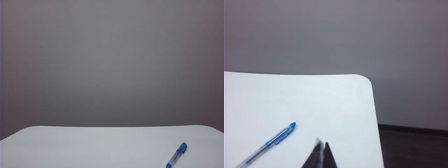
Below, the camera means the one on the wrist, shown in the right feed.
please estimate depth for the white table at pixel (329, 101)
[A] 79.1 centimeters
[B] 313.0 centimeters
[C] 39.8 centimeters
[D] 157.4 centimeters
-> C
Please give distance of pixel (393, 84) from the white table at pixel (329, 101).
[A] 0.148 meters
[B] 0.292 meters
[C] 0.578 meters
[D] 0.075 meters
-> C
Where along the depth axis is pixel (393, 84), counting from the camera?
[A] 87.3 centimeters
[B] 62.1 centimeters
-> A
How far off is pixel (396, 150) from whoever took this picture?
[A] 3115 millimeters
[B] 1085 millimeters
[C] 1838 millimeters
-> B
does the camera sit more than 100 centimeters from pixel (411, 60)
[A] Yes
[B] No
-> B
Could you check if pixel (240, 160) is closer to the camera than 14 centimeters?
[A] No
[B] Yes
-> A
